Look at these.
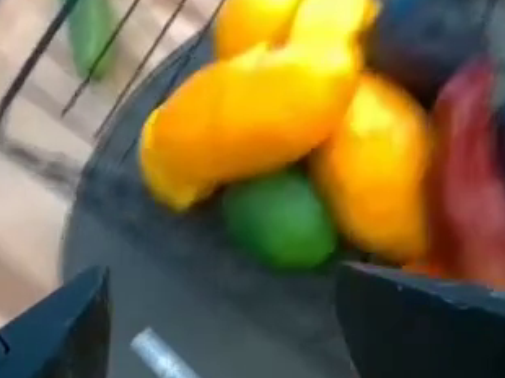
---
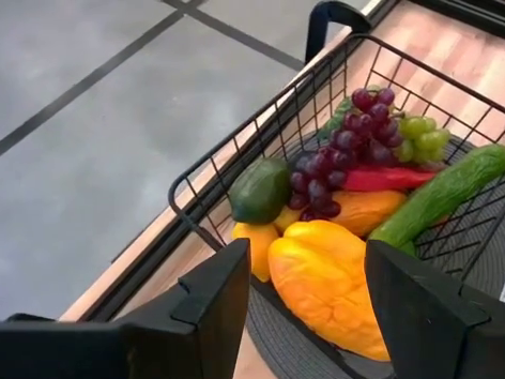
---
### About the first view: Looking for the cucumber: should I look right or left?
left

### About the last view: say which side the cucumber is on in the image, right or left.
right

